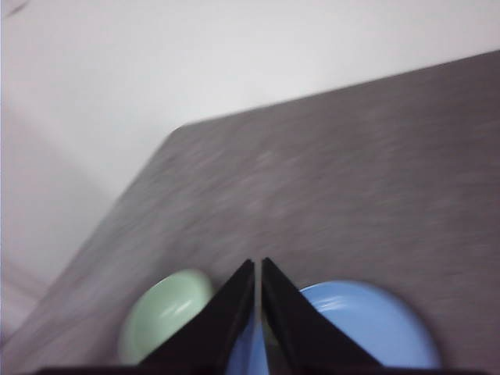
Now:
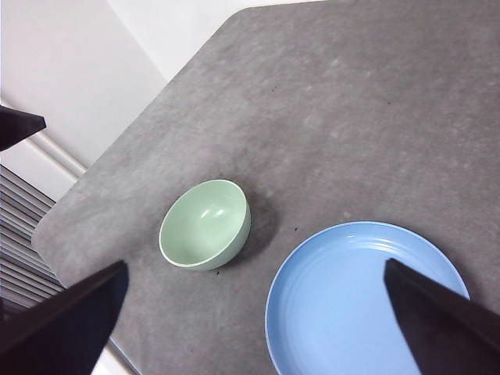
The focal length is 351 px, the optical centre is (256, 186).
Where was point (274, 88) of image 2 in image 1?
[218, 185]
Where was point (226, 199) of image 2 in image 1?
[187, 294]
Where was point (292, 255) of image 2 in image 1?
hidden
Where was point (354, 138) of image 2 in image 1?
[292, 214]
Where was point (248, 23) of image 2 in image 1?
[187, 135]
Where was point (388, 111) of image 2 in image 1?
[316, 186]
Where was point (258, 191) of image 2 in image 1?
[216, 279]
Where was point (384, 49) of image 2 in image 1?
[303, 138]
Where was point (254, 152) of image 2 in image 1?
[207, 244]
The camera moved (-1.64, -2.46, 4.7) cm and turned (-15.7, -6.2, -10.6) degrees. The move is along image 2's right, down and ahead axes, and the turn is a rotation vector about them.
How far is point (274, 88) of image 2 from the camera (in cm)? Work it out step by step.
In image 1: (218, 185)
Lens distortion: small
Without the rotation = (218, 185) rotated by (15.7, 6.2, 10.6) degrees = (265, 83)
Disparity in x = 265 - 274 = -9 px, too small to triangulate
Depth ≈ 67.8 cm
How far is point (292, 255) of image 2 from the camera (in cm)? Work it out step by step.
In image 1: hidden, so can't triangulate
Depth ≈ 41.8 cm
